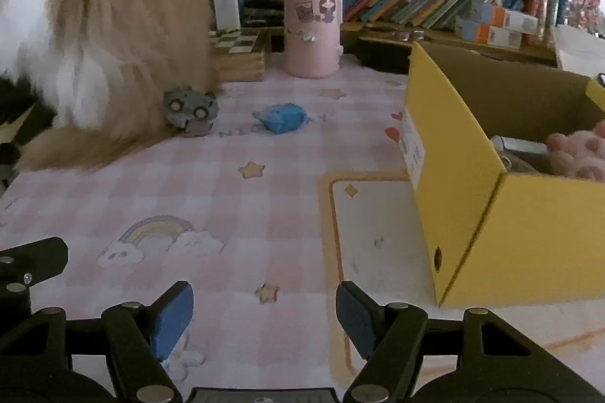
Should a centred tool travel away from or towards the right side of the frame to grab the fluffy cream-and-white cat?

away from

Would the fluffy cream-and-white cat have to move rightward in the picture to reach its centre?

yes

Suppose someone pokes the yellow cardboard box near (544, 239) so it slides right in the picture; does it go toward the centre or away from the centre of the frame?

away from the centre

